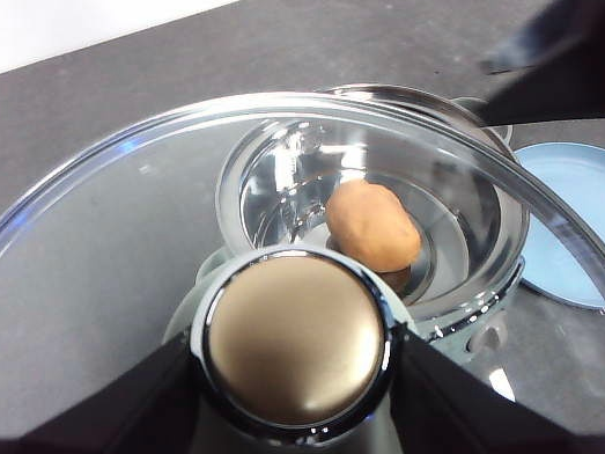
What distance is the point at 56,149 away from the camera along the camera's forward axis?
2.152 ft

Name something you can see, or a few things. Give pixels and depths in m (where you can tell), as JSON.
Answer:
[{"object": "potato", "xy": [374, 222], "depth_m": 0.448}, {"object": "glass lid", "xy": [89, 266]}]

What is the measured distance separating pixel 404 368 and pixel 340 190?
355 millimetres

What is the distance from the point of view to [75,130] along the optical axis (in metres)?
0.677

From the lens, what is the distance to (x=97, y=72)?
0.750 m

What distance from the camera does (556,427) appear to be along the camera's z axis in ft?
0.268

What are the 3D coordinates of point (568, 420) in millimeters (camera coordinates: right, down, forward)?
(218, 159, 434)

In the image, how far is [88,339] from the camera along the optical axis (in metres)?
0.493

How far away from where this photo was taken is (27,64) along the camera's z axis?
0.759 metres

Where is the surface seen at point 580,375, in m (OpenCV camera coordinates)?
(0.239, 0.128, 0.457)

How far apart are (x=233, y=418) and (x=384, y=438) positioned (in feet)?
0.114

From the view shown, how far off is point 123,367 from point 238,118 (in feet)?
1.169

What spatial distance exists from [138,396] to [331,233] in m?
0.387

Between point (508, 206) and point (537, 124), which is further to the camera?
point (537, 124)

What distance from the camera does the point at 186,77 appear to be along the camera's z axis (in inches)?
28.77

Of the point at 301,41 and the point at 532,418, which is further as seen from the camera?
the point at 301,41

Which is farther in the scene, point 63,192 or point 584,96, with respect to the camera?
point 584,96

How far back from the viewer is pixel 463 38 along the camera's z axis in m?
0.745
